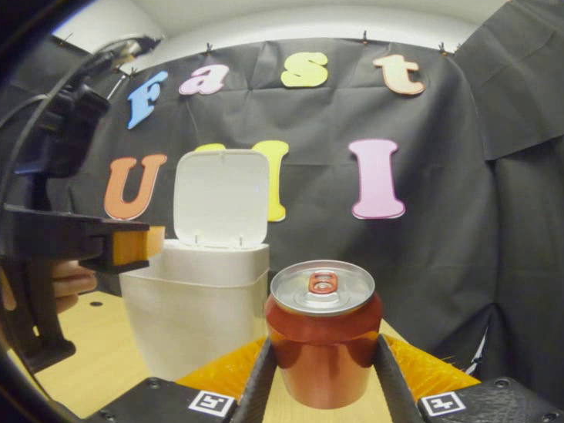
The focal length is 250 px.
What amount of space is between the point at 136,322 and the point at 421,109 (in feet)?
3.386

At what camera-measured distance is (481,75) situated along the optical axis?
22.10 inches

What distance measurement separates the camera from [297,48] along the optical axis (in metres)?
0.944

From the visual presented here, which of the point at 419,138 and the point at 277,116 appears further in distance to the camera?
the point at 277,116

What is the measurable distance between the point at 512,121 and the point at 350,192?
2.089 ft

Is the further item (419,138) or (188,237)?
(419,138)

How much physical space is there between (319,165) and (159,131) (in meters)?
0.718

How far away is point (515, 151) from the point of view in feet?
1.578

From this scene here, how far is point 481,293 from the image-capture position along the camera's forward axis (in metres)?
0.579

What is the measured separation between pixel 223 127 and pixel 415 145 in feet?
2.326

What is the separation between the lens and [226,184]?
0.460 meters

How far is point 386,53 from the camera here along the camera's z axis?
2.682 feet

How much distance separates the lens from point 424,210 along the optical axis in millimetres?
692

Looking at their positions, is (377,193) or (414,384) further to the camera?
(377,193)

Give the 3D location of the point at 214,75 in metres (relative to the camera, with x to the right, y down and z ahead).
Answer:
(-0.361, -0.744, 0.989)

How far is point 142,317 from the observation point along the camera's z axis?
25.6cm

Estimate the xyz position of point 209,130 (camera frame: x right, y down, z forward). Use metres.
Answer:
(-0.301, -0.364, 0.907)

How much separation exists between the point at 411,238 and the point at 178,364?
0.725 m

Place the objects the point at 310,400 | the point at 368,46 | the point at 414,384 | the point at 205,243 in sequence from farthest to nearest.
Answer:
the point at 368,46
the point at 205,243
the point at 310,400
the point at 414,384

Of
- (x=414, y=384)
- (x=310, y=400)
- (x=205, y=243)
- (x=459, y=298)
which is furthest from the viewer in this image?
(x=459, y=298)

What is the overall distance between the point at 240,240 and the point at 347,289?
363 millimetres

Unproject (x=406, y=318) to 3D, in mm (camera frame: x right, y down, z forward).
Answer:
(399, 402, 663)

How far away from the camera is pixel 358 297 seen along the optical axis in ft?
0.343
